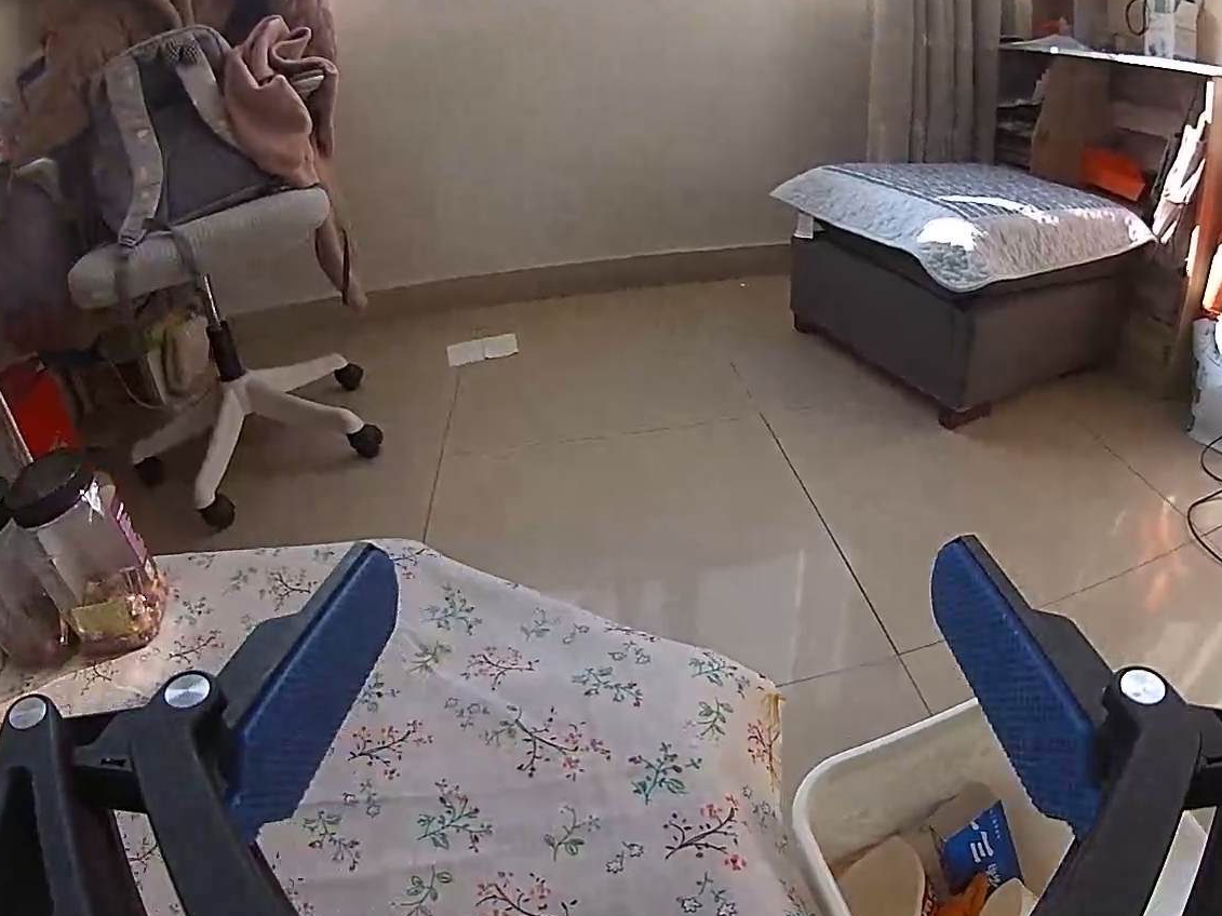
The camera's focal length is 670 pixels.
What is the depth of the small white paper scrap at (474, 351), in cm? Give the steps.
True size ≈ 17.1 cm
Edge pixels: (447, 357), (517, 342)
Size in the image = √((517 − 447)² + (357 − 342)²) = 72 px
Distance = focal length × true size / size in the image = 670 × 17.1 / 72 = 159.1 cm
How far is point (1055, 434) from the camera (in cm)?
106.8
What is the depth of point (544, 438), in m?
1.190
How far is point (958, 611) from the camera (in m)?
0.100
